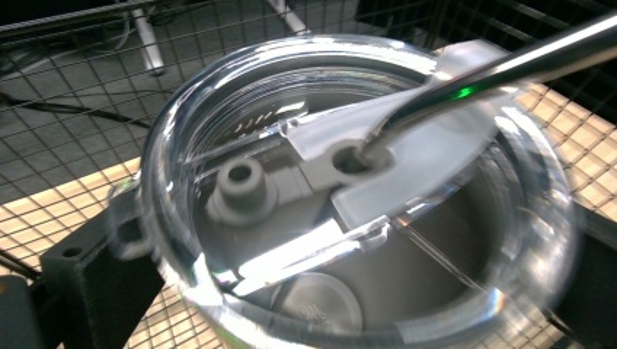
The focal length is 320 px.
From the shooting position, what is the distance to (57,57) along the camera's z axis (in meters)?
1.512

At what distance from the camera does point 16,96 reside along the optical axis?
1331mm

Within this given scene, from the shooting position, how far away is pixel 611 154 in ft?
1.034

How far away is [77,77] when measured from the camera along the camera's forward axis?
55.96 inches

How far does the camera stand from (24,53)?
1.522 m

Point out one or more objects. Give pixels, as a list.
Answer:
- tumbler (349, 290)
- metal straw (508, 66)
